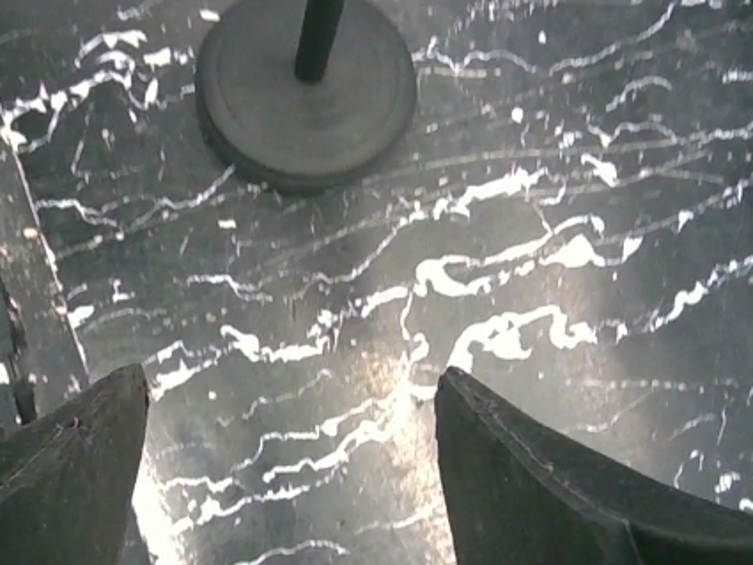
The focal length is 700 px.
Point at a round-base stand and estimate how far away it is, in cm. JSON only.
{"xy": [291, 135], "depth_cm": 34.8}
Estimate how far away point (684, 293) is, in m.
0.358
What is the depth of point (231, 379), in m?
0.343
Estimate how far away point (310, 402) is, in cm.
34.2
